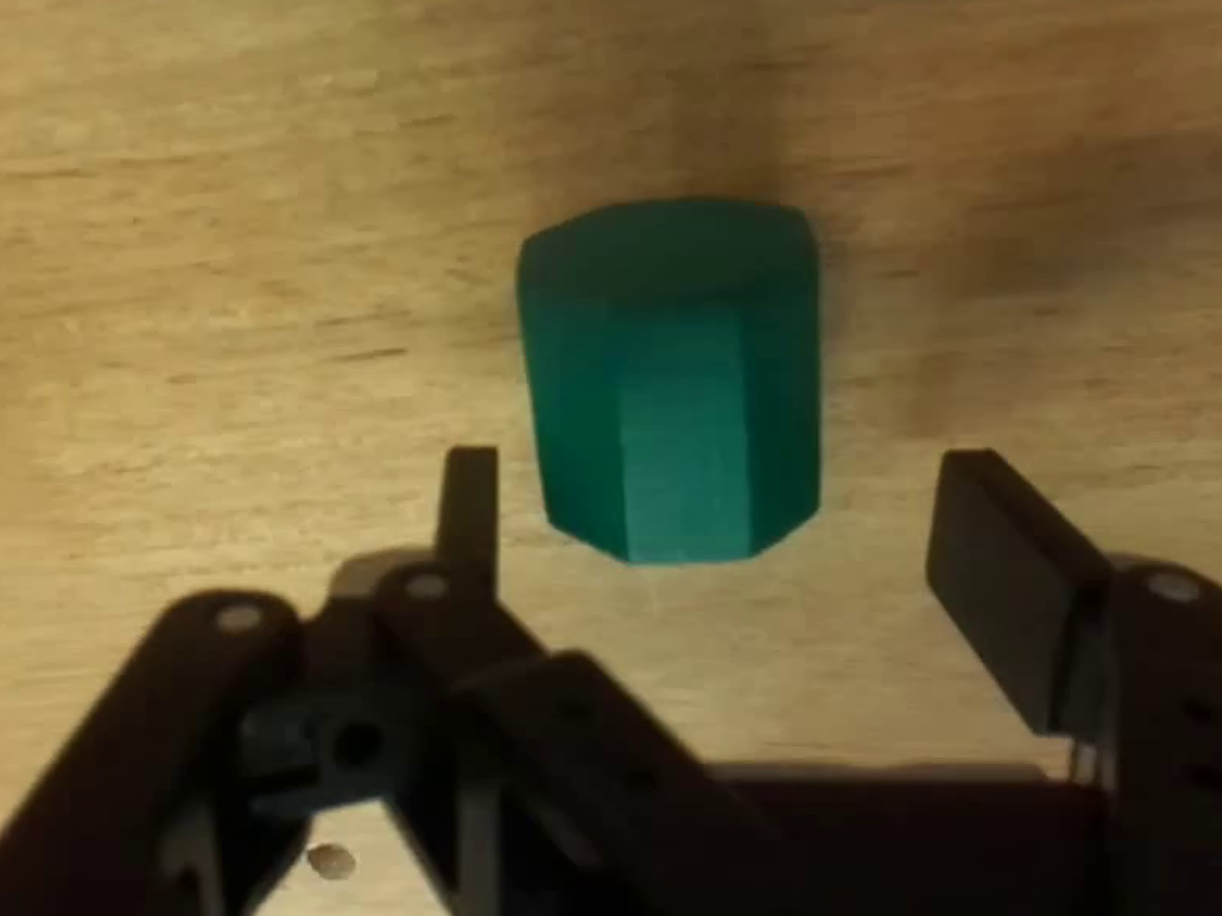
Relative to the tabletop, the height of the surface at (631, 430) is 0.038 metres.
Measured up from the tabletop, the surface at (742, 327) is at 0.036 metres.
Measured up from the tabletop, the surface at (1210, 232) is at 0.000 metres.
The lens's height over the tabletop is 0.163 metres.
